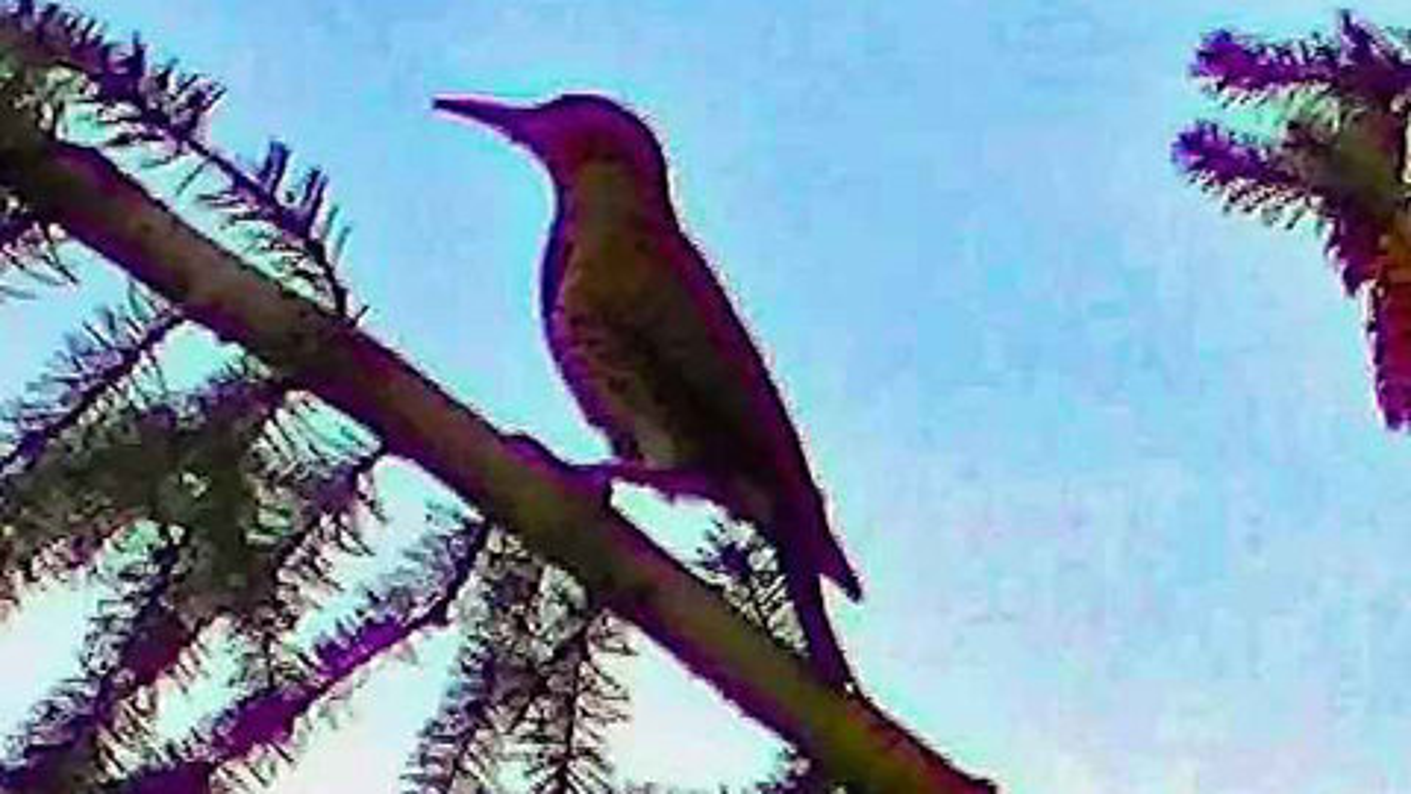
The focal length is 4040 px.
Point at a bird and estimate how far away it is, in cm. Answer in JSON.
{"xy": [668, 348], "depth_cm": 153.0}
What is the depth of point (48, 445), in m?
1.302
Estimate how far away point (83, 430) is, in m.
1.304
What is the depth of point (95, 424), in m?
1.304
